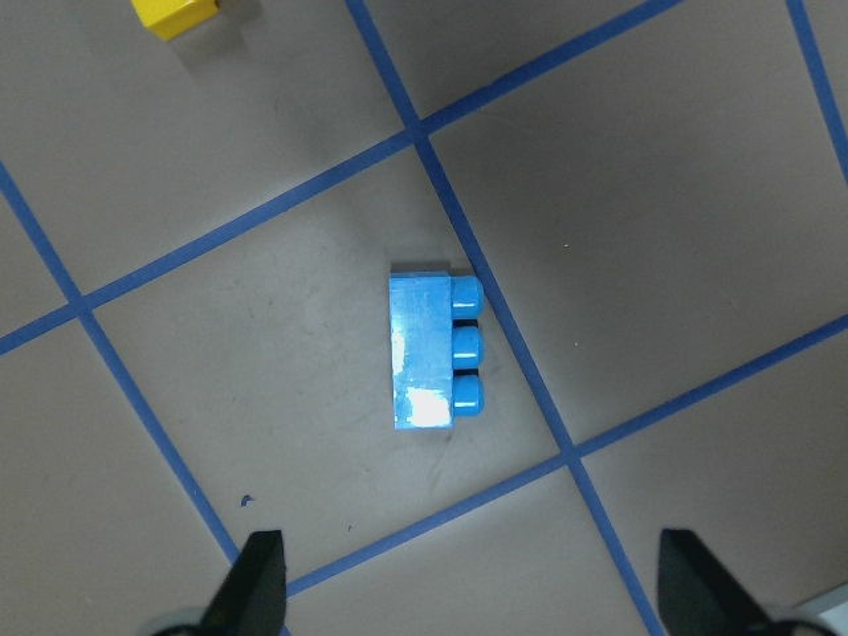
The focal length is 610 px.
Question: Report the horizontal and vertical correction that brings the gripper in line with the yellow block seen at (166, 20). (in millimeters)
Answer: left: 158 millimetres / up: 201 millimetres

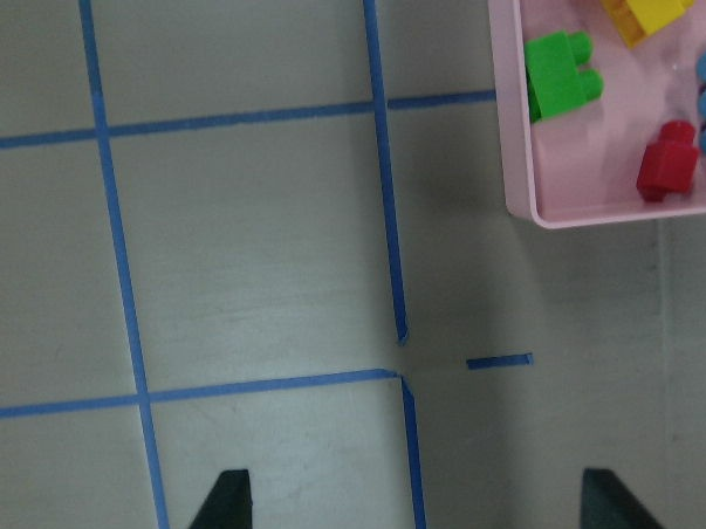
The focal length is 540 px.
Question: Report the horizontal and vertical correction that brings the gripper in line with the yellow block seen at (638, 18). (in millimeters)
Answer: right: 193 millimetres / up: 236 millimetres

